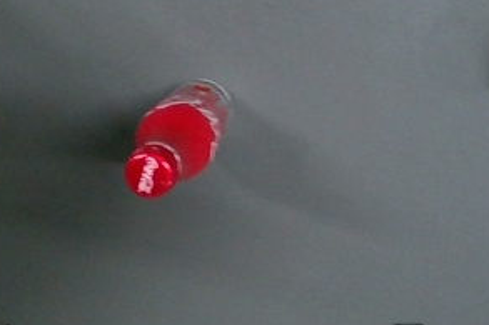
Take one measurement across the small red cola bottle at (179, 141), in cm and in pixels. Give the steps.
True size ≈ 5.2 cm
Opposite edges: (137, 127), (215, 153)
Size in pixels = √((215 - 137)² + (153 - 127)²) = 82 px
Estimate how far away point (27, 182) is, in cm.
56.1
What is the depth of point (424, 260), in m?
0.54
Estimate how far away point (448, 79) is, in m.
0.51
